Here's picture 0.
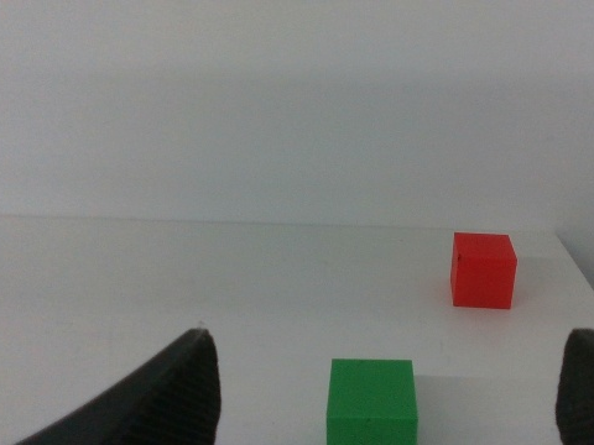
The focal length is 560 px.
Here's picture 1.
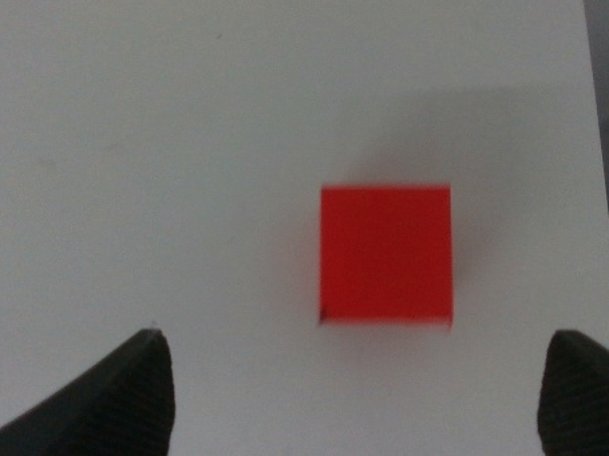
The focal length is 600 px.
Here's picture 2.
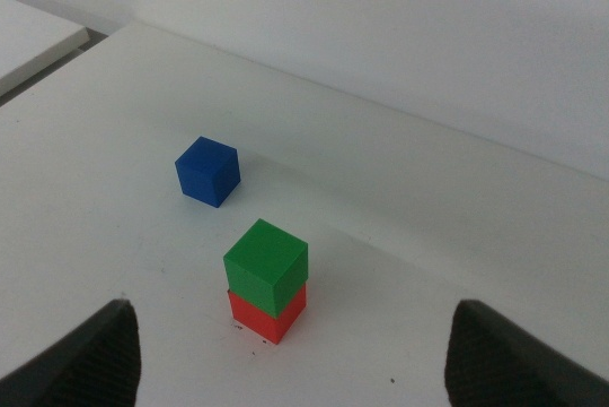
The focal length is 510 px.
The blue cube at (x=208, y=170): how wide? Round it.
7 centimeters
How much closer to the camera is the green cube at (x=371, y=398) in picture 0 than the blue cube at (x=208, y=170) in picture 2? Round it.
22 centimeters
